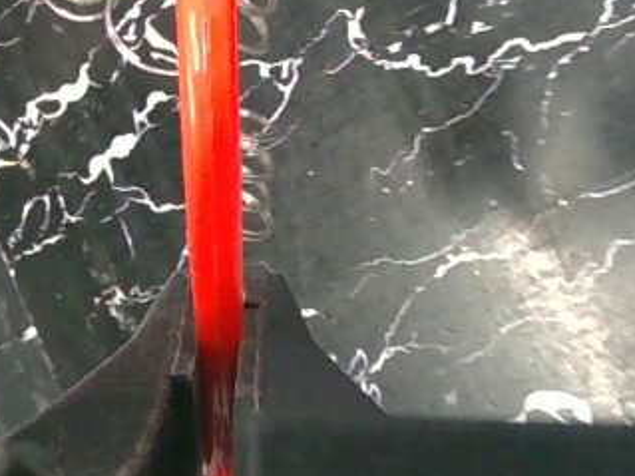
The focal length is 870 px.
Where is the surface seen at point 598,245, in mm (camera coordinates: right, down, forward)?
(86, 2, 271)

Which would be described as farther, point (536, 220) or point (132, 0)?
point (132, 0)

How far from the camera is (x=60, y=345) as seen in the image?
386mm

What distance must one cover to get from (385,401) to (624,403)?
82 millimetres

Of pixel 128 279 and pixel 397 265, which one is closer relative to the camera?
pixel 397 265

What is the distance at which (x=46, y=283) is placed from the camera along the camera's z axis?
1.258 ft

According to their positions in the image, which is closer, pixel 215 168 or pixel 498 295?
pixel 215 168

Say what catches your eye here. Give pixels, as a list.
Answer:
- keyring [208, 142]

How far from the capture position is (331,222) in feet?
1.02

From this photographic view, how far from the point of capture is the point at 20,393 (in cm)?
40.6

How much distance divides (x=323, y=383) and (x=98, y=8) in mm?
286

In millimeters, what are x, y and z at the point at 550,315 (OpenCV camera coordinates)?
(74, 24, 282)

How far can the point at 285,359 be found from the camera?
0.10 meters

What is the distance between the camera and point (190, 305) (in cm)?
12.2

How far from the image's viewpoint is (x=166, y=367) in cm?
9.9

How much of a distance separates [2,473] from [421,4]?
26.3cm

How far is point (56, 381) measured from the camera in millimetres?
395
